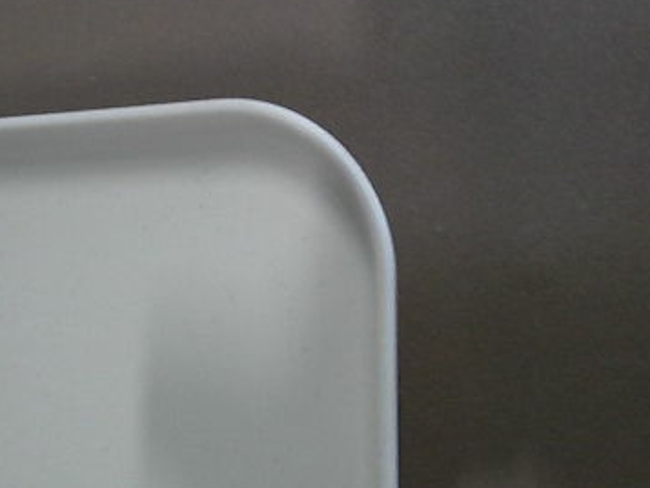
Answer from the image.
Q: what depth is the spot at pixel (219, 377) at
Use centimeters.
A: The spot at pixel (219, 377) sits about 18.7cm away.
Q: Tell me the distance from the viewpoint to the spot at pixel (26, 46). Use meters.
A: That's 0.229m.
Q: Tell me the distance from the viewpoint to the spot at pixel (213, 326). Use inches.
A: Somewhere near 7.4in.
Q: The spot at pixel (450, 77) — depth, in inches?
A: Close to 8.0in.
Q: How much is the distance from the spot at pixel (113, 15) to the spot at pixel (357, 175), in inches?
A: Approximately 3.6in.
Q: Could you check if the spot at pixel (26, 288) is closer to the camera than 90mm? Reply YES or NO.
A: NO
